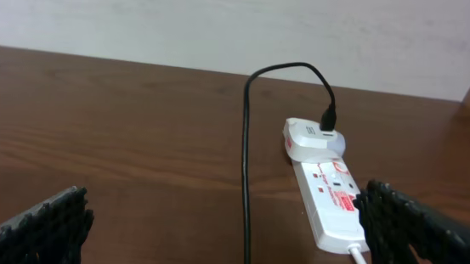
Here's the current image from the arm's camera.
Prompt: Which way is the white adapter located at (315, 146) from the gripper, left or right?
Response: Right.

Prompt: What distance is the white adapter located at (315, 146) from the camera at?
Response: About 13.1 inches.

